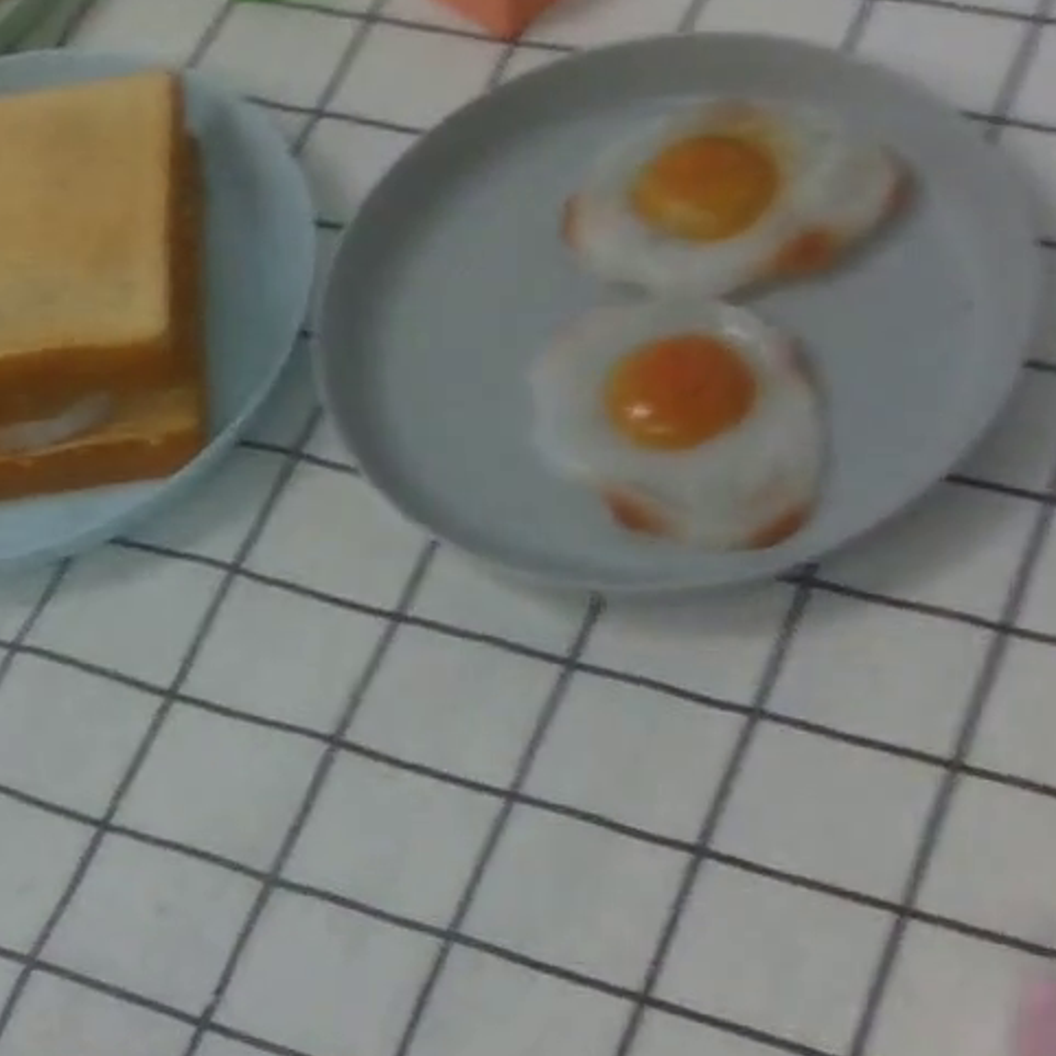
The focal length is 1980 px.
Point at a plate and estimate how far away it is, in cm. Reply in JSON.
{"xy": [456, 285], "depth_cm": 56.3}
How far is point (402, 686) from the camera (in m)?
0.510
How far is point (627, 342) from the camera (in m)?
0.537
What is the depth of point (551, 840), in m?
0.482
